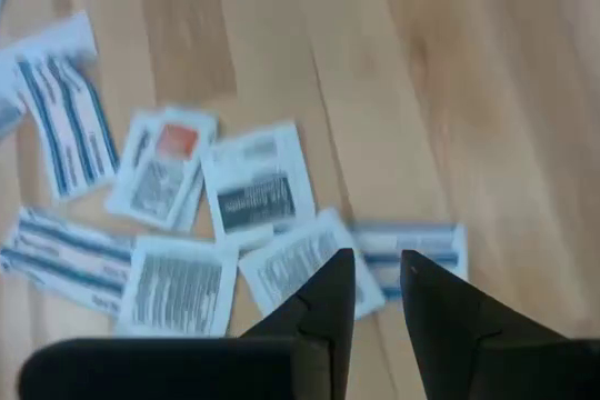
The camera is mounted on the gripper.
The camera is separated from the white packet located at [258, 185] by 17.5 cm.
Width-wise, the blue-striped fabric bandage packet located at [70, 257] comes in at 3.6 cm.
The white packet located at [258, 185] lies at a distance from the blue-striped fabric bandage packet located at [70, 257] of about 10.5 cm.
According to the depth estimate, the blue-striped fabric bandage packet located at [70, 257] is 18.2 cm from the camera.
